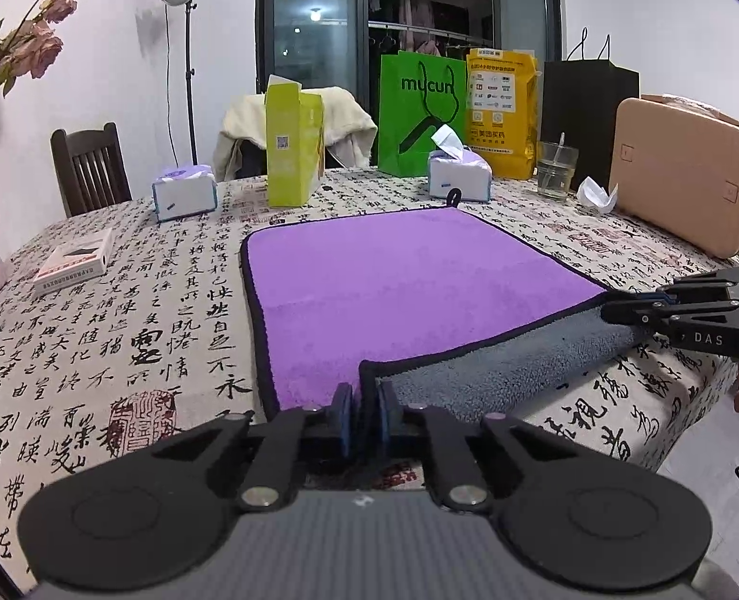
Input: For the log: distance between the point at <369, 169> and the point at <456, 285>? [inches]
Output: 23.0
Input: how far is the point at <473, 328> from the point at <285, 467> in real life
[inches]
Output: 7.2
Input: Estimate how far the point at <255, 65> lies from the point at <329, 85> in the physical scene. [inches]
Output: 19.9
Input: Say which is nearer to the lens: the point at <329, 85> or the point at <369, 169>.
Output: point at <369, 169>
Input: Depth to the point at <285, 467>, please. [inches]
Output: 2.6
